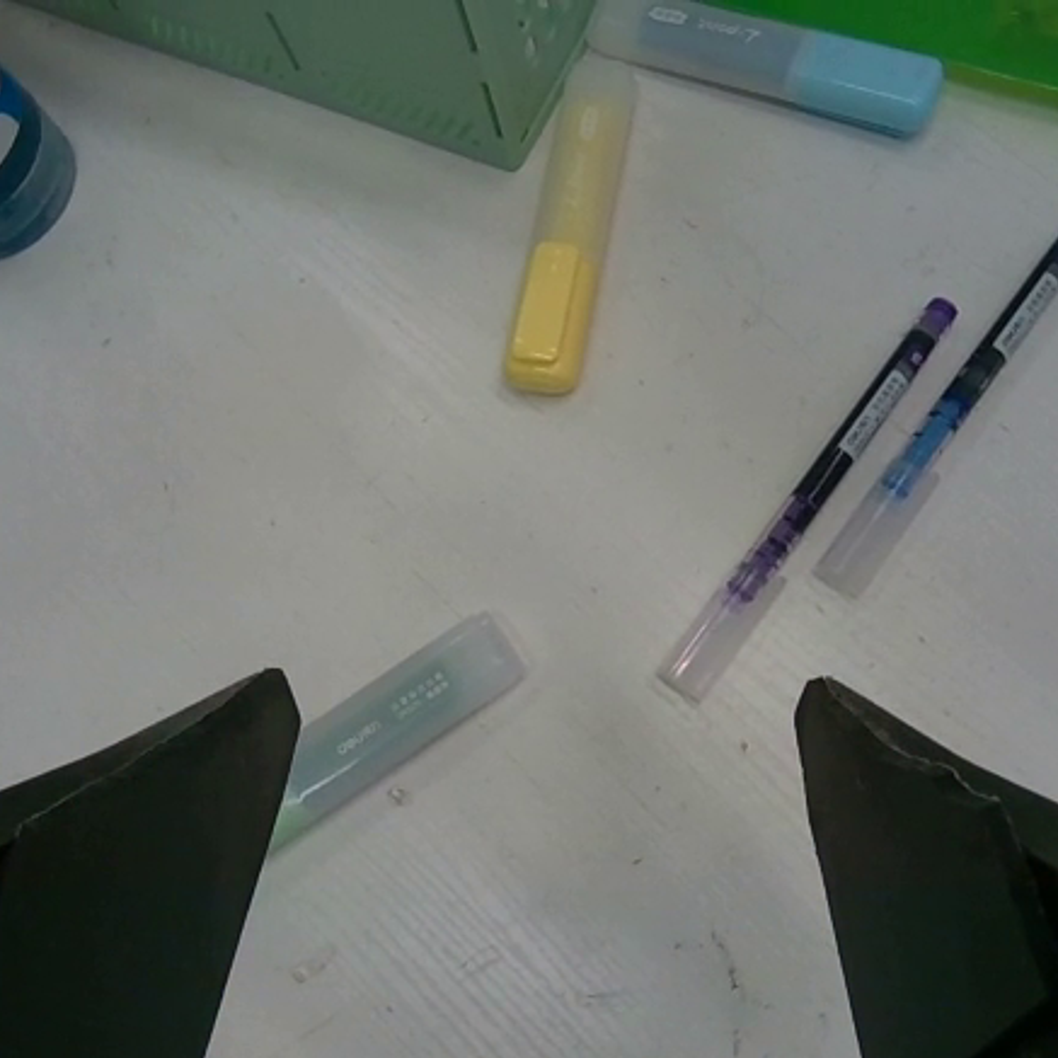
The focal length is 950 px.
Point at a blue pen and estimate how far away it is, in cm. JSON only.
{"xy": [909, 483], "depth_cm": 27.2}
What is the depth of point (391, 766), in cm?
27.8
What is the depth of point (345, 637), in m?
0.290
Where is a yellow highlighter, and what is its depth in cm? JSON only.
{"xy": [553, 315], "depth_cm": 28.9}
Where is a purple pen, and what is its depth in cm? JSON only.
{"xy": [754, 587], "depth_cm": 27.1}
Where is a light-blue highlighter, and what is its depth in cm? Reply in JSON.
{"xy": [843, 78], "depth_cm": 29.6}
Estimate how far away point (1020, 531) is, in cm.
27.1
